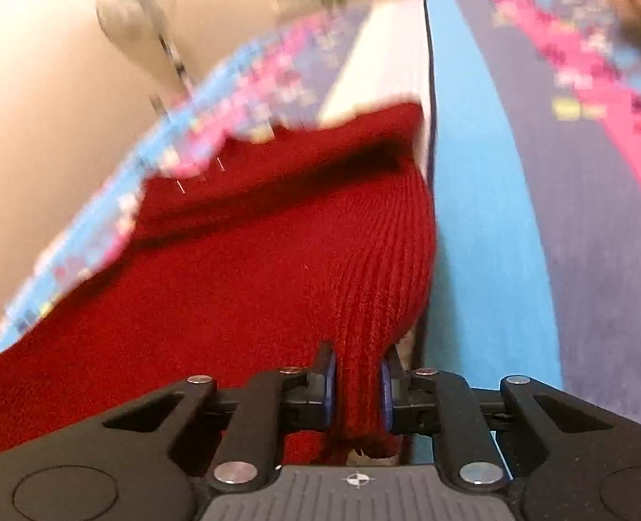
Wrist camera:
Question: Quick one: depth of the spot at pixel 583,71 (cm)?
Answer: 55.5

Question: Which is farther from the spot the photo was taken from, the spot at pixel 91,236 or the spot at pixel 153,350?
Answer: spot at pixel 91,236

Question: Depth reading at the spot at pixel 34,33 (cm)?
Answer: 137.5

